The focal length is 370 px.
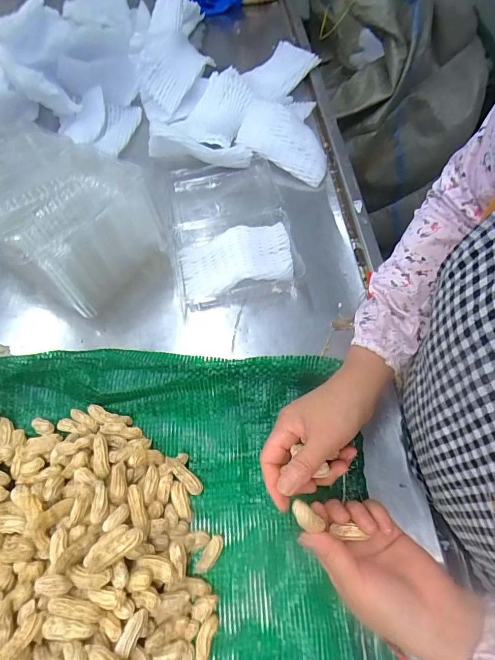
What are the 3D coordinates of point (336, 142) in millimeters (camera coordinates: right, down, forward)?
(149, -316, 623)

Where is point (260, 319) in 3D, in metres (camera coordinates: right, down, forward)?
(0.017, -0.014, 0.496)

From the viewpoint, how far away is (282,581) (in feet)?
1.182

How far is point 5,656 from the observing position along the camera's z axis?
0.293 metres

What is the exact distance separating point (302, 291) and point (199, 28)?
719 mm

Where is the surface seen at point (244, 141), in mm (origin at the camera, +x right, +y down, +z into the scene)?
(-5, -306, 600)

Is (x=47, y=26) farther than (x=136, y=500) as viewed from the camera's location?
Yes

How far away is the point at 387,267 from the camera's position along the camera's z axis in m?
0.363

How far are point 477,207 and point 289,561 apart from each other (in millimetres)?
369

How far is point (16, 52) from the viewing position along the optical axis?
0.563 metres

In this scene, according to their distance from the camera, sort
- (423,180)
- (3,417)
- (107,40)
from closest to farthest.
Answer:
(3,417)
(107,40)
(423,180)

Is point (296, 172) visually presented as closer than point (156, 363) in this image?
No

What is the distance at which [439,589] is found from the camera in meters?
0.271

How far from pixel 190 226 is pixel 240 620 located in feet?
1.566

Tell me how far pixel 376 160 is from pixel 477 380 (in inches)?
31.53

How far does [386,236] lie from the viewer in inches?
44.32

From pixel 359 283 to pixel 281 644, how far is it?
1.361 feet

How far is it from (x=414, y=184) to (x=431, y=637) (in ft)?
3.331

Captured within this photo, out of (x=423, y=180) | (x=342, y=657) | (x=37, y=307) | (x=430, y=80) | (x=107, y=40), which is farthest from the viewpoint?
(x=423, y=180)

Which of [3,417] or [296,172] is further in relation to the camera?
[296,172]

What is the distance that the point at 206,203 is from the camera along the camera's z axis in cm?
60.1

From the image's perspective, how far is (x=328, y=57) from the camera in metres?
0.960

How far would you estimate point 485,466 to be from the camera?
0.719 ft
